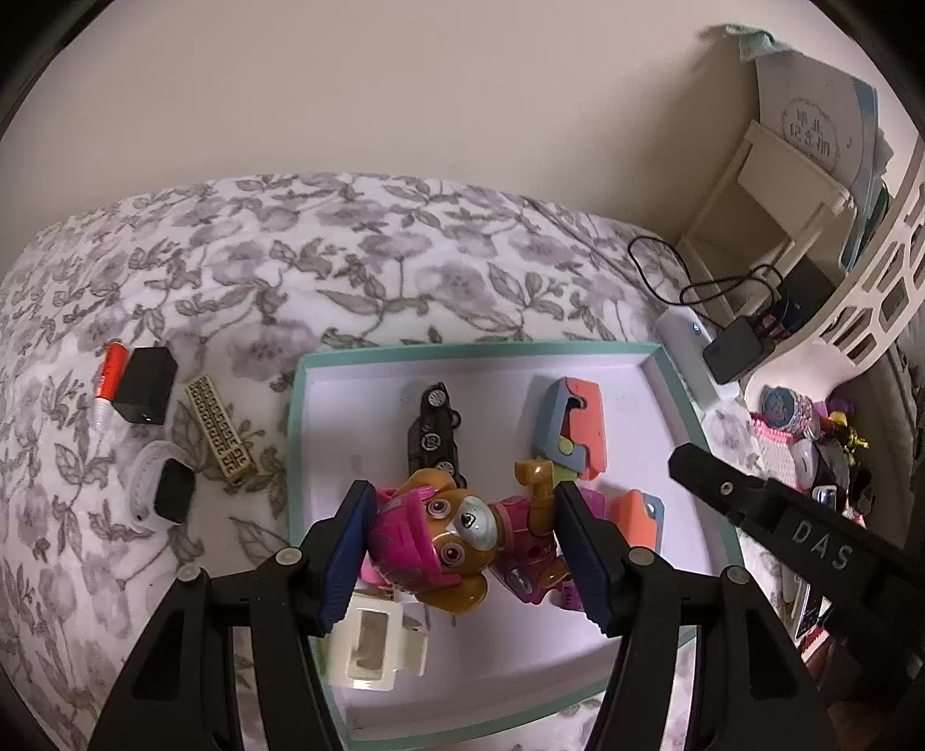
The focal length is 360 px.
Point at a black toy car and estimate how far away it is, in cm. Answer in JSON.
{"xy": [434, 427], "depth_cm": 19.6}
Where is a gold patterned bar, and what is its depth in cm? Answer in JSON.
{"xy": [220, 427], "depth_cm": 18.5}
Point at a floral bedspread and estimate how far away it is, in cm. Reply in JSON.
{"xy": [347, 254], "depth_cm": 29.7}
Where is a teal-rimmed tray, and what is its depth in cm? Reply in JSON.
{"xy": [474, 349], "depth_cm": 23.9}
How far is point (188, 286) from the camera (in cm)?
24.6
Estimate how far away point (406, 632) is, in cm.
14.4
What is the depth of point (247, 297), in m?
0.251
